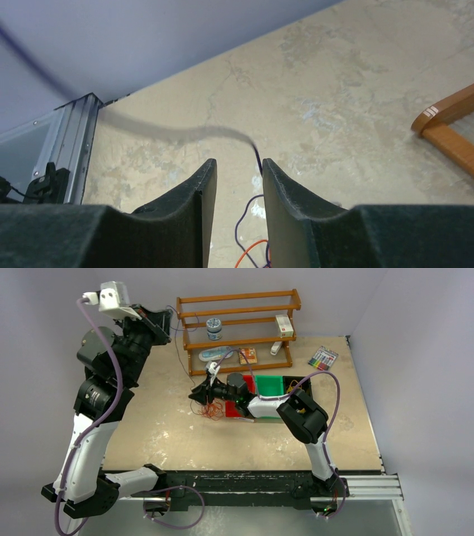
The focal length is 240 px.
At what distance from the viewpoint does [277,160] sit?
0.991 feet

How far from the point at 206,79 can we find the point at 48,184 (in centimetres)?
30.5

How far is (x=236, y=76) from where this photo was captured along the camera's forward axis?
16.52 inches

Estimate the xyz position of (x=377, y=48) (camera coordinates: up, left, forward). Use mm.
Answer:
(136, -204, 361)

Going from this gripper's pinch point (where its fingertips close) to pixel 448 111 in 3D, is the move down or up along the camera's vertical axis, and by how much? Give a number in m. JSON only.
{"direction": "up", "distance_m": 0.042}

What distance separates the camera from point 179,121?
1.303 feet

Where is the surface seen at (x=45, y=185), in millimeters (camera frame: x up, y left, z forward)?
(-75, 307, 375)

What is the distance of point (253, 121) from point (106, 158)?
0.252m

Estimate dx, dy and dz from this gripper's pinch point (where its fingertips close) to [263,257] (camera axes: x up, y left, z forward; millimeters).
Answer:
(-105, -24, 92)

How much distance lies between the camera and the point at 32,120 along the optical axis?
0.529 m

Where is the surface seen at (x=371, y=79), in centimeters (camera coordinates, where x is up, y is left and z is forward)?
(8.0, -17.7, 33.0)

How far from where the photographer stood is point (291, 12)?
0.500 metres

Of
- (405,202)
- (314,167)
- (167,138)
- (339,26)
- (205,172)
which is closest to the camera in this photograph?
(205,172)

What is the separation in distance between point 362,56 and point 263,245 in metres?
0.302

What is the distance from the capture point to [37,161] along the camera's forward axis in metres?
0.439

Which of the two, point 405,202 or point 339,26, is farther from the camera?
point 339,26

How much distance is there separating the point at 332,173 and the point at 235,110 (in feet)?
0.564

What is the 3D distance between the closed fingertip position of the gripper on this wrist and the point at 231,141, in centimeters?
19.2

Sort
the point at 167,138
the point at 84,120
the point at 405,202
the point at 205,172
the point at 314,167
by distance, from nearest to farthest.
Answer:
1. the point at 205,172
2. the point at 405,202
3. the point at 314,167
4. the point at 167,138
5. the point at 84,120

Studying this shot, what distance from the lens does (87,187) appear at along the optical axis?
37.4 cm

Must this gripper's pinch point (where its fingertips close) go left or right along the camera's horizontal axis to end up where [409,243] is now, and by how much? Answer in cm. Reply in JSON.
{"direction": "right", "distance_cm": 2.3}

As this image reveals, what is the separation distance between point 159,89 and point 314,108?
0.298 metres

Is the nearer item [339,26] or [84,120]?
[339,26]

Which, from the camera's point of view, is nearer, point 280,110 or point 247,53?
point 280,110

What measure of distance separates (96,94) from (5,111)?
0.182m

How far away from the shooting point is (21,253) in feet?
0.100

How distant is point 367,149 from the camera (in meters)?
0.274
